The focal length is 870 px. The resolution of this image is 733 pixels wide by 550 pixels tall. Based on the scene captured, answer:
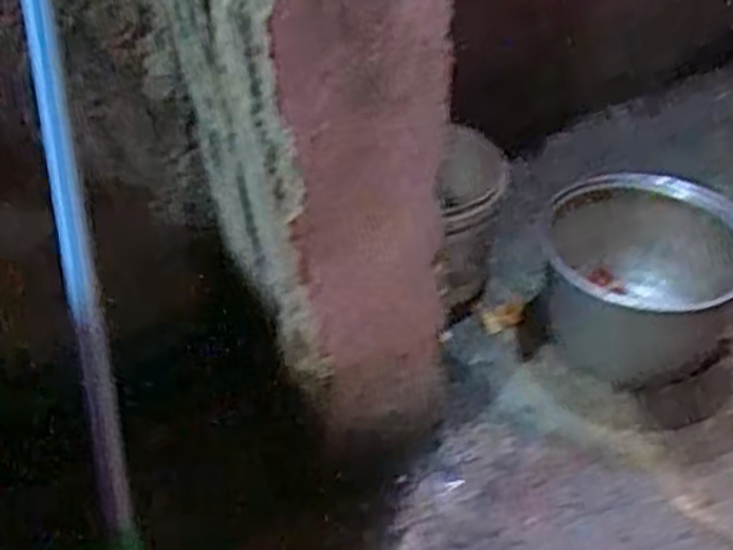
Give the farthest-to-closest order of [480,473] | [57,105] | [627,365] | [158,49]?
[627,365] → [480,473] → [158,49] → [57,105]

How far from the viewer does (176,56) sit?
768 millimetres

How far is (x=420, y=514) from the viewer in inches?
33.53

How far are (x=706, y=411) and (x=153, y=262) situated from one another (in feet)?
2.12

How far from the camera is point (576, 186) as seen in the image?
108.5cm

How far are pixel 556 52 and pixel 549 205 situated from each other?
0.38 metres

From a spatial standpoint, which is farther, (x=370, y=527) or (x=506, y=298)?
(x=506, y=298)

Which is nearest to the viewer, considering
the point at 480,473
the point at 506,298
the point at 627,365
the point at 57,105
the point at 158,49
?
the point at 57,105

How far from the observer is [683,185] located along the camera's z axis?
1.05 meters

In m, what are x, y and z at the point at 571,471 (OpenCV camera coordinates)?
(0.219, 0.210, 0.920)

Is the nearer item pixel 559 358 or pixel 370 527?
pixel 370 527

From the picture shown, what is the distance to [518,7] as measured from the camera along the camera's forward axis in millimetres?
616

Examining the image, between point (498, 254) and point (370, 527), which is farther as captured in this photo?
point (498, 254)

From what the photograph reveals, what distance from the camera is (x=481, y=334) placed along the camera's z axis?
107.1cm

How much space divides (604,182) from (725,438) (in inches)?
13.39

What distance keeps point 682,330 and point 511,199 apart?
263 millimetres

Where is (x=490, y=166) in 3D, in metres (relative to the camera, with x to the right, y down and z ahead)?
(0.135, -0.117, 0.940)

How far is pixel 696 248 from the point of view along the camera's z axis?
3.797 ft

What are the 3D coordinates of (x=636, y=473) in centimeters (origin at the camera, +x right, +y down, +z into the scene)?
(28.8, 21.1, 92.0)

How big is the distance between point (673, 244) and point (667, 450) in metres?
0.33

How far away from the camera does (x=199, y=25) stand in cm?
70.7

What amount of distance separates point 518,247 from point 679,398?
28.1cm

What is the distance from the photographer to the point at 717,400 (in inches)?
39.51
